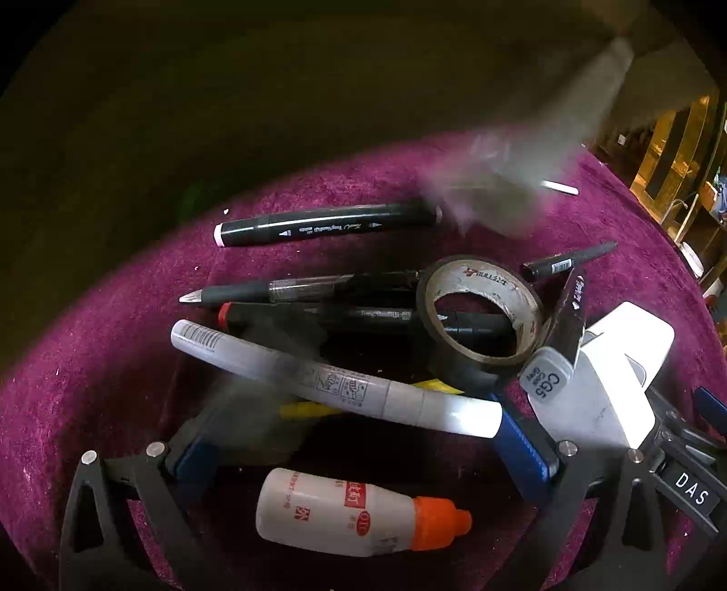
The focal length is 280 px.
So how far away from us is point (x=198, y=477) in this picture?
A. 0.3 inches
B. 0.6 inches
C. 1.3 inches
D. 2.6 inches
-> D. 2.6 inches
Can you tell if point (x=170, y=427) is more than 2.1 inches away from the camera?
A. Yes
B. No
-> A. Yes
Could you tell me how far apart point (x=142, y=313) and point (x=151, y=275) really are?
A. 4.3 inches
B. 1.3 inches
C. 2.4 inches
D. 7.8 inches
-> B. 1.3 inches
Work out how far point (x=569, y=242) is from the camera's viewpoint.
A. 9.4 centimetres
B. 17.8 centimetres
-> B. 17.8 centimetres
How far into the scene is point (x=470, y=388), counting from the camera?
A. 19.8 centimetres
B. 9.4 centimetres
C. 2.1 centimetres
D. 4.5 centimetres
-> B. 9.4 centimetres
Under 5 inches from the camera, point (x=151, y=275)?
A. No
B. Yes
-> A. No
